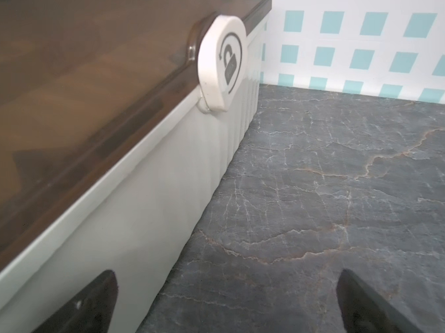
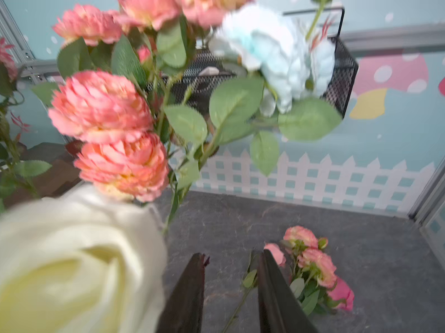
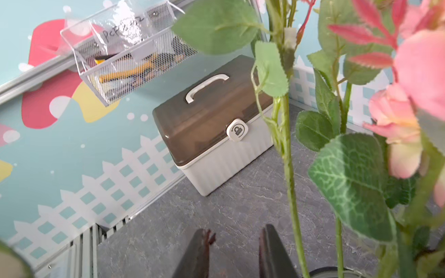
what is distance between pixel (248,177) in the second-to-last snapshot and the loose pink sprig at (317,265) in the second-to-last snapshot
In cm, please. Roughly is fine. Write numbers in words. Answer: Thirty-two centimetres.
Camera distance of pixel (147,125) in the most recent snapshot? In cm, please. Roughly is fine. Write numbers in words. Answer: Seventy centimetres.
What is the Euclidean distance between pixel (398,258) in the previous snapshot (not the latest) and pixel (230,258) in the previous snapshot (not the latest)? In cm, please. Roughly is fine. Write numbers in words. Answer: Forty-one centimetres.
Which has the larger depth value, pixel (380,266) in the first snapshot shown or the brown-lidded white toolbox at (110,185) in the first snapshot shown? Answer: Pixel (380,266) in the first snapshot shown.
